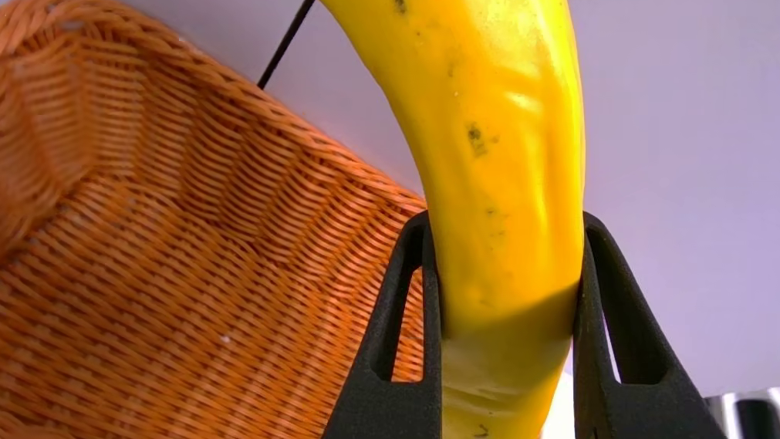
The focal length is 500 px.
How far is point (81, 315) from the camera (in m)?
0.229
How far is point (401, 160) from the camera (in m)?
0.262
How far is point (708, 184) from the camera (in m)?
0.233
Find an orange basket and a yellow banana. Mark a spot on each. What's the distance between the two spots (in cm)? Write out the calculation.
Orange basket: pixel (177, 226), depth ≈ 26.9 cm
Yellow banana: pixel (459, 31), depth ≈ 7.3 cm
Offset in the image plane ≈ 15.1 cm
Depth offset = 26.9 − 7.3 = 19.6 cm
Total distance = √(offset in the image plane² + depth offset²) = √(15.1² + 19.6²) = 24.7 cm
